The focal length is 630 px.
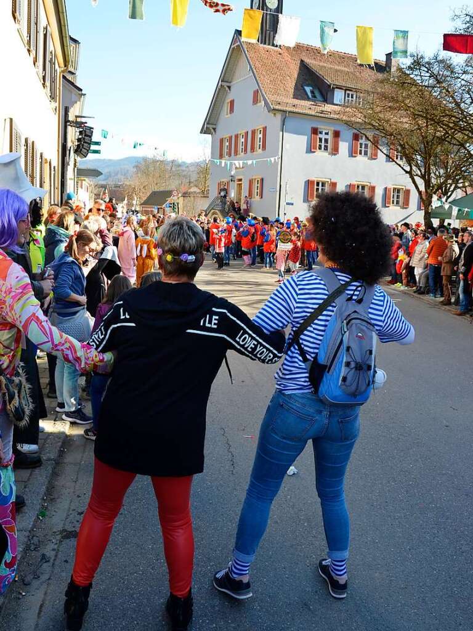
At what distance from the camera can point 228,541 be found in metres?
3.65

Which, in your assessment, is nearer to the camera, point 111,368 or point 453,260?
point 111,368

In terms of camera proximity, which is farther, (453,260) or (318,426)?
(453,260)

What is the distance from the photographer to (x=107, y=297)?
16.0ft

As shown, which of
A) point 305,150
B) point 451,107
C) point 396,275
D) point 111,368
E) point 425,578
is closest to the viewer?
point 111,368

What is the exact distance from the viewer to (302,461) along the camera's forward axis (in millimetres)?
4988

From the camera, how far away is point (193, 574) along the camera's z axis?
10.8ft

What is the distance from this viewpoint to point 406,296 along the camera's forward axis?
18.6 metres

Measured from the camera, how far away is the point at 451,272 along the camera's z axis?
55.6ft

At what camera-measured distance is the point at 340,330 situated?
2.79 m

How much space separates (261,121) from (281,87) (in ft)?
8.47

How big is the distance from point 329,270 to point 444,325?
11151mm

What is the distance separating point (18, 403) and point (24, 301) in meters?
0.46

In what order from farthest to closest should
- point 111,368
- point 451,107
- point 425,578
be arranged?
point 451,107 → point 425,578 → point 111,368

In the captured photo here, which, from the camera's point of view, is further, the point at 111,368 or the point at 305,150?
the point at 305,150

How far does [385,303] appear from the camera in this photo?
2.96 metres

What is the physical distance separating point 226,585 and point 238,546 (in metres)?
0.21

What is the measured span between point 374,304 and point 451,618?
1.56 m

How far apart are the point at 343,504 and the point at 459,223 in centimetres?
4525

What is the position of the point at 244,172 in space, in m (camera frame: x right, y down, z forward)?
(0.56, -10.38, 46.00)

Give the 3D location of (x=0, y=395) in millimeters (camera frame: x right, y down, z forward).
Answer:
(-991, 335, 2656)

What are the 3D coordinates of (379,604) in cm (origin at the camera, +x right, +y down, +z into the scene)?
(71, 143, 312)

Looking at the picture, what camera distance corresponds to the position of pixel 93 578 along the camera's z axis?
321 cm
